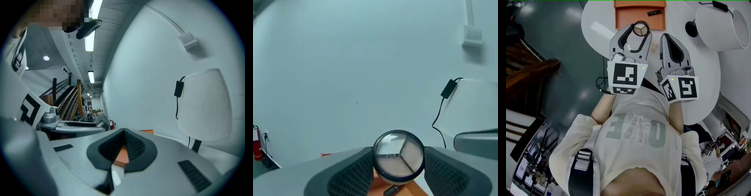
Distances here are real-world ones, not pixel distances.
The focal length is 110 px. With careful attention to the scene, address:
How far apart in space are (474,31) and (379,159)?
0.57 m

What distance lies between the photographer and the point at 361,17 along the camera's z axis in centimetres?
57.3

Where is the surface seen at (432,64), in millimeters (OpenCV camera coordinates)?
(244, -146, 443)

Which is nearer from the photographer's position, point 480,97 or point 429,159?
point 429,159

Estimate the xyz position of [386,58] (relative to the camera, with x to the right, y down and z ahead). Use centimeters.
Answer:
(5.0, -18.8, 52.4)

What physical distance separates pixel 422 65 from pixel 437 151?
457mm

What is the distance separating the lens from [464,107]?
249 mm

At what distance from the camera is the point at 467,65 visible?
38.4 centimetres

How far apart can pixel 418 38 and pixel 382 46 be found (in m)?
0.18

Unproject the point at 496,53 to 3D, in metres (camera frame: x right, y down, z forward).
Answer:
(0.538, -0.199, 0.322)

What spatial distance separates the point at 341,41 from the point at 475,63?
2.311ft

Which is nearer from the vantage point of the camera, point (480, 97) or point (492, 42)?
point (480, 97)

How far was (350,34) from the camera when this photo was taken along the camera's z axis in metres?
0.60

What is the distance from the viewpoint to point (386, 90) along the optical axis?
20.98 inches

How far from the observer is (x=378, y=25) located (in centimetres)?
53.5

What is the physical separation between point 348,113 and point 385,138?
543mm

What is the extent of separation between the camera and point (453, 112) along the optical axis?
0.910 feet

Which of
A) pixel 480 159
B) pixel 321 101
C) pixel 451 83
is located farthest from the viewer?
pixel 321 101

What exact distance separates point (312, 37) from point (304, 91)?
0.37 metres

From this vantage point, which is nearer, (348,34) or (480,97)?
(480,97)

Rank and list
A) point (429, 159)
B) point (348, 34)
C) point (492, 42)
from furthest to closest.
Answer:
point (348, 34), point (492, 42), point (429, 159)

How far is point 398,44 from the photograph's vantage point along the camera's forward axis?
1.638 ft

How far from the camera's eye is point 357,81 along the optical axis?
58.9cm
